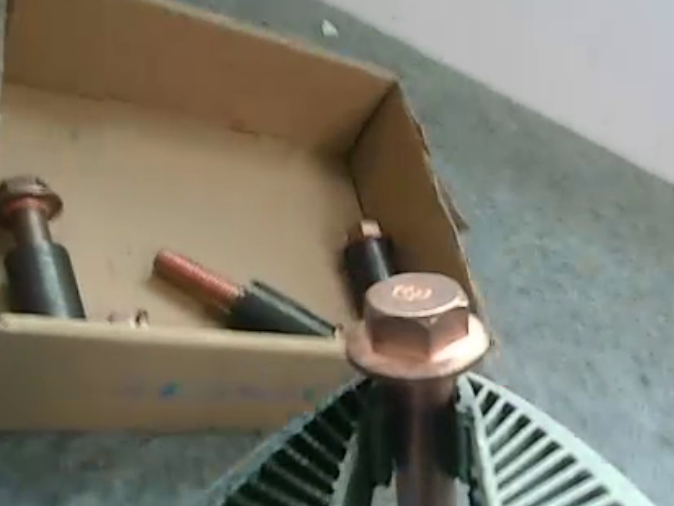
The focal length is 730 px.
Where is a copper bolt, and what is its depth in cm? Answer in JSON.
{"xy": [180, 271], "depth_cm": 25.6}
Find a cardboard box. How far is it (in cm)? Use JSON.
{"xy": [191, 133], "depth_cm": 30.8}
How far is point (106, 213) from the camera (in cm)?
26.2
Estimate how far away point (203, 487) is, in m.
0.223
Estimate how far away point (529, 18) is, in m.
0.466
